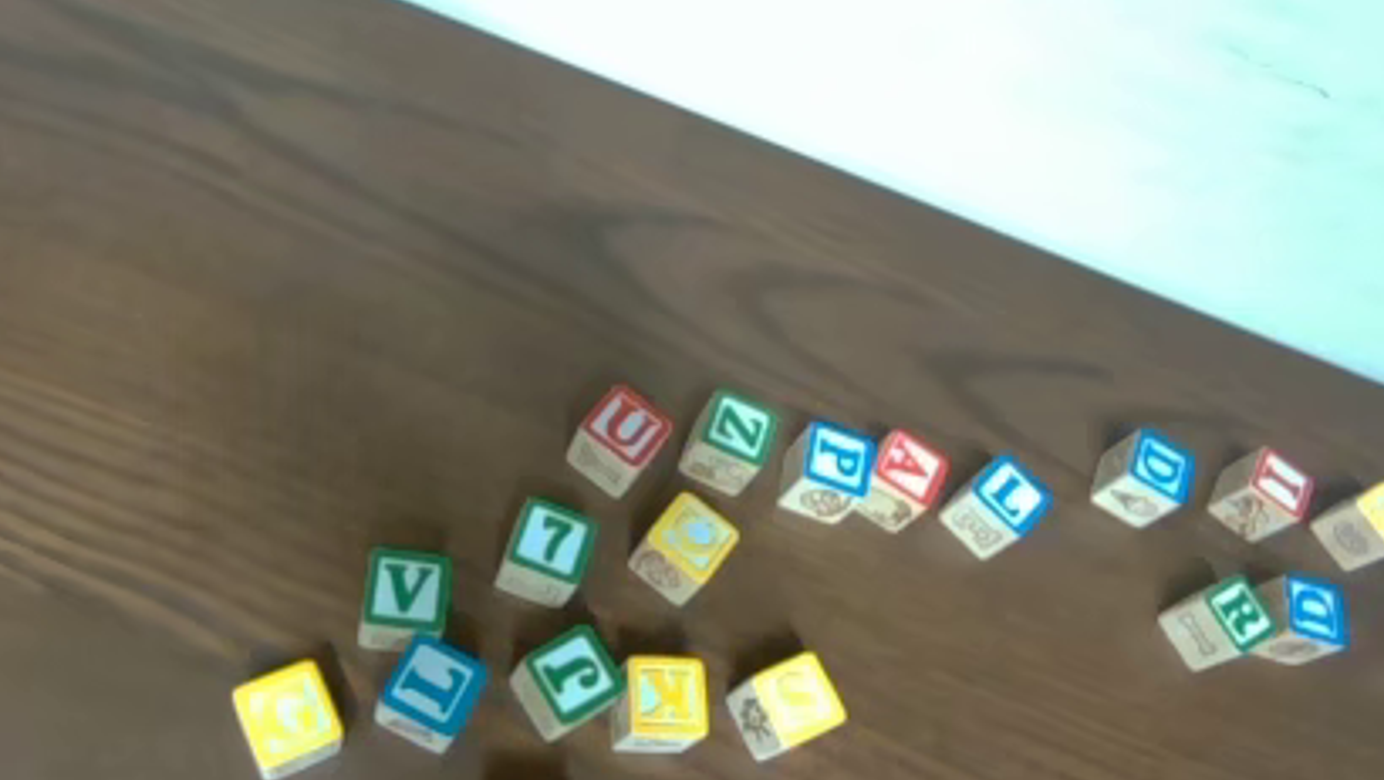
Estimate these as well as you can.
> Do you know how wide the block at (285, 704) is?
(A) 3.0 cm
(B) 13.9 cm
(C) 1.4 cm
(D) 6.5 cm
A
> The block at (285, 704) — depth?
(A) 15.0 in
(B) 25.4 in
A
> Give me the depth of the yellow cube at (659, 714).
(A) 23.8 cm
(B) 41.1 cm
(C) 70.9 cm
B
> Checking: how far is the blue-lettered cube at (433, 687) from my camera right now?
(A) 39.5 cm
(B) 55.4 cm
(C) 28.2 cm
A
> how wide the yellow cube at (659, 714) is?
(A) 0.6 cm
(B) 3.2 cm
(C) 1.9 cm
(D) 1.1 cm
B
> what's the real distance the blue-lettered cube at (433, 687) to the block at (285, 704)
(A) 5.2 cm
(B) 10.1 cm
A
